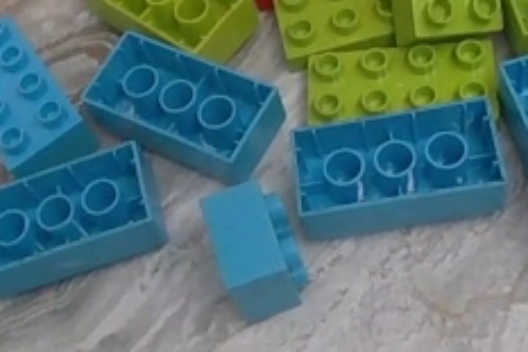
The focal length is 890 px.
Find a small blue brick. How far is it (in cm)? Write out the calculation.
Location: (411, 169)
Edges: (297, 187), (500, 153)
Apparent size = √((500 − 297)² + (187 − 153)²) = 206 px
True size ≈ 6.4 cm
Distance = focal length × true size / apparent size = 890 × 6.4 / 206 = 27.7 cm
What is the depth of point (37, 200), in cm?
30.7
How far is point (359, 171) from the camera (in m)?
0.278
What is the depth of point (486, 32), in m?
0.300
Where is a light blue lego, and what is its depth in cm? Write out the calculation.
Location: (78, 216)
Edges: (43, 174), (76, 273)
Apparent size = √((76 − 43)² + (273 − 174)²) = 104 px
True size ≈ 3.7 cm
Distance = focal length × true size / apparent size = 890 × 3.7 / 104 = 31.7 cm
